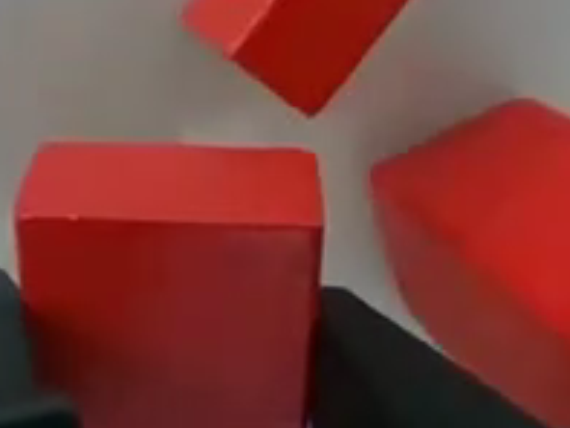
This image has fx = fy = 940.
### Compute the depth of the red block seen at <163, 403> in camera coordinates. In mm, please.
99

### Compute the depth of point <368, 134> in camera coordinates. In mm, please.
153

### Compute the depth of point <279, 47> in camera coordinates. In mm, please.
113

### Compute the depth of point <397, 125> in camera coordinates. In mm, please.
154

### Compute the depth of point <140, 79> in camera coordinates. In mm, please.
137

### Compute the depth of point <140, 325> in camera coordinates. In mm, please.
94

